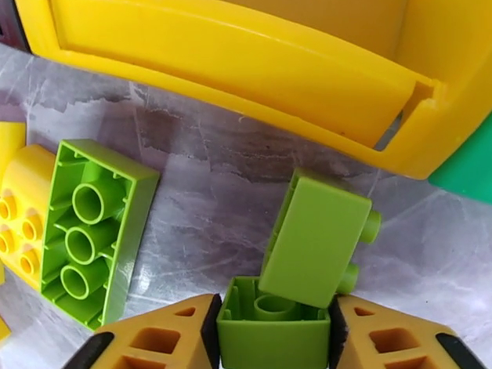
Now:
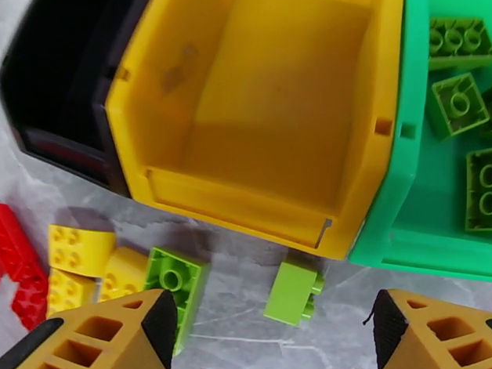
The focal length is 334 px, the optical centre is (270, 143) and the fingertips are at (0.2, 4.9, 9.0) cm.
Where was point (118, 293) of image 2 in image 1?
[18, 224]
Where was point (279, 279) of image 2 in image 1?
[293, 208]
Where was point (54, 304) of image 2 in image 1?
out of view
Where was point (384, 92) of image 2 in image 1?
out of view
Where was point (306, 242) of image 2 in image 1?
[360, 136]
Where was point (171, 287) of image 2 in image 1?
[89, 215]
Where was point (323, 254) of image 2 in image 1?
[389, 164]
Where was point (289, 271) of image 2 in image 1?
[314, 194]
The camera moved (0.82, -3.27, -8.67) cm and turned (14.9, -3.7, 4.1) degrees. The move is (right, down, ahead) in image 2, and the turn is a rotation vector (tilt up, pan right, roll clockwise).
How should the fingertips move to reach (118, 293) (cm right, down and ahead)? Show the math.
Same point in image 1: (18, 224)
Lens distortion: too large to triangulate
Estimated depth ≈ 17.6 cm
Right of the camera ≈ -9.6 cm
Down from the camera ≈ 9.4 cm
From the fingertips = (right, down, depth) - fingertips = (-9.6, 9.4, 17.6) - (0.2, 4.9, 9.0) = (-9.8, 4.5, 8.6) cm
Between the fingers? no
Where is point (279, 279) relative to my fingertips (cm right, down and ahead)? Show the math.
Same point in image 1: (293, 208)
Lens distortion: small
Without the rotation = (293, 208) rotated by (-14.9, 3.7, -4.1) degrees = (326, 303)
Disparity in x = 326 - 279 = 47 px
Pixels from centre = 326 - 270 = 56 px
Depth = (focal length · move right - pixels from centre · move ahead) / disparity = (334 · 0.82 - 56 · (-8.67)) / 47 = (273.88 - (-485.52)) / 47 = 759.4 / 47 = 16.2 cm
Right of the camera ≈ 0.4 cm
Down from the camera ≈ 7.0 cm
From the fingertips = (right, down, depth) - fingertips = (0.4, 7.0, 16.2) - (0.2, 4.9, 9.0) = (0.2, 2.1, 7.2) cm
Between the fingers? no
